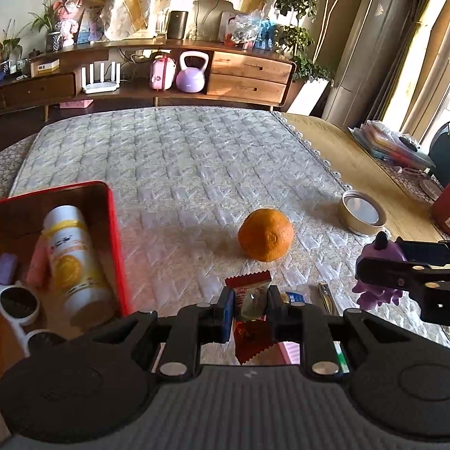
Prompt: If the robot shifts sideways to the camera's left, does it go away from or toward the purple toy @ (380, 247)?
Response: away from

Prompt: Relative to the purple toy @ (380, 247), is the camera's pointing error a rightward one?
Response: no

